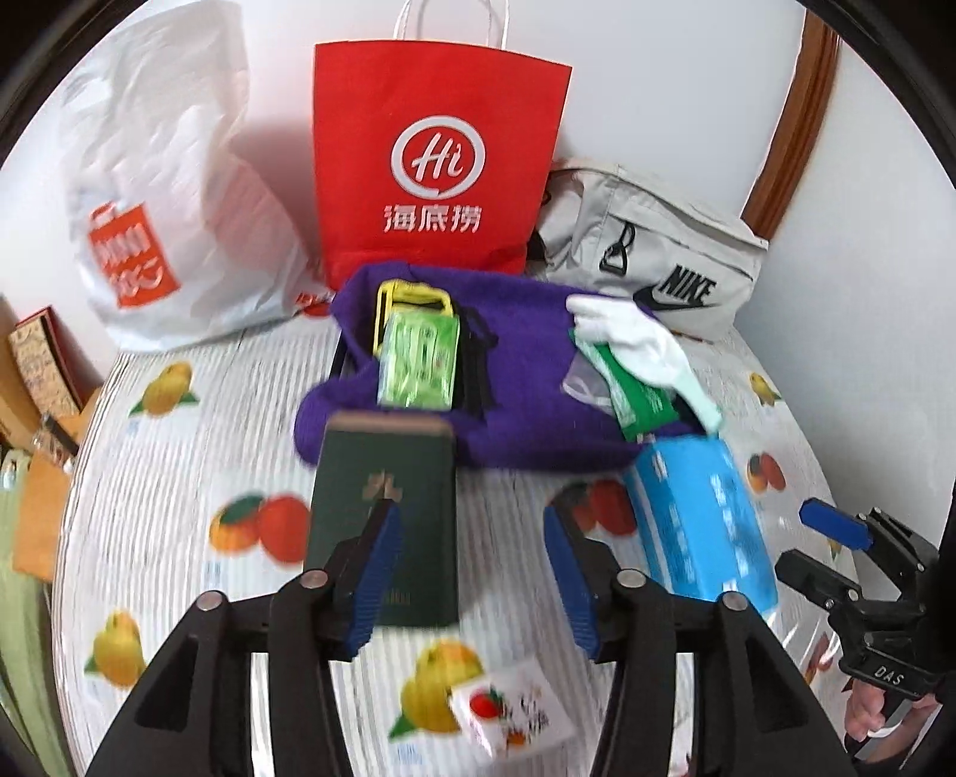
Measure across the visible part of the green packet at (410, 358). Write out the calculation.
Physical span ≈ 5.8 cm
Edge pixels: (379, 355), (455, 363)
Span in pixels = √((455 − 379)² + (363 − 355)²) = 76 px
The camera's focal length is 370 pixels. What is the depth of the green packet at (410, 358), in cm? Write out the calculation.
Depth = focal length × physical span ÷ span in pixels = 370 × 5.8 ÷ 76 = 28.2 cm
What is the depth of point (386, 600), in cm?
15.5
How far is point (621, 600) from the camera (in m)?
0.069
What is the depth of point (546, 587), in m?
0.230
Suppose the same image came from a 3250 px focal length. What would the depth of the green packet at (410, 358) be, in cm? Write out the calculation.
Depth = focal length × physical span ÷ span in pixels = 3250 × 5.8 ÷ 76 = 248.0 cm
